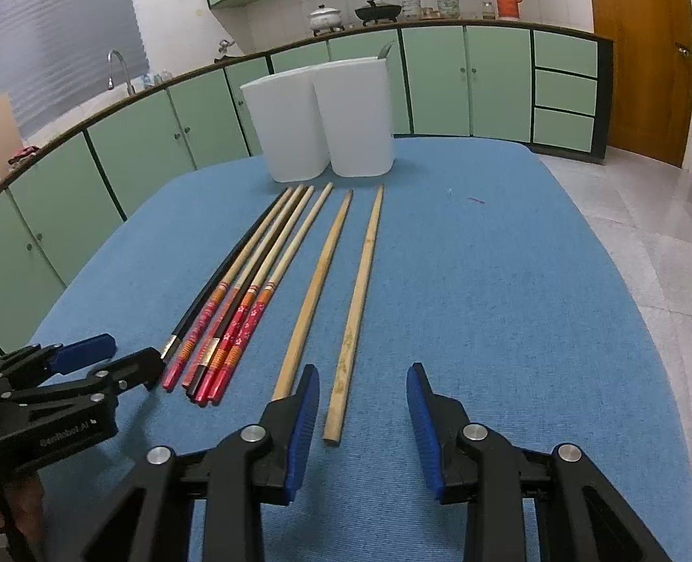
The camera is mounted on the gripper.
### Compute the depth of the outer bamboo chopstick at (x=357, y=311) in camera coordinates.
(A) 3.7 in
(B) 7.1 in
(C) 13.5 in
(B)

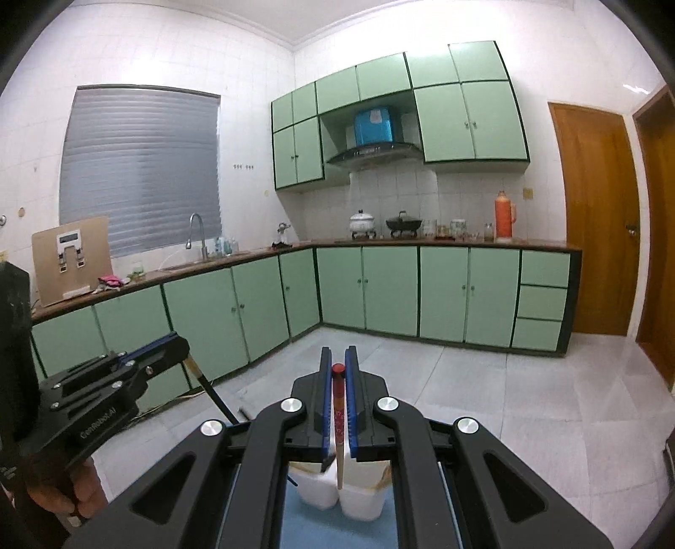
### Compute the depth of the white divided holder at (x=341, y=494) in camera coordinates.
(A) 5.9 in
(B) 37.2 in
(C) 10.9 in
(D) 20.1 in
(C)

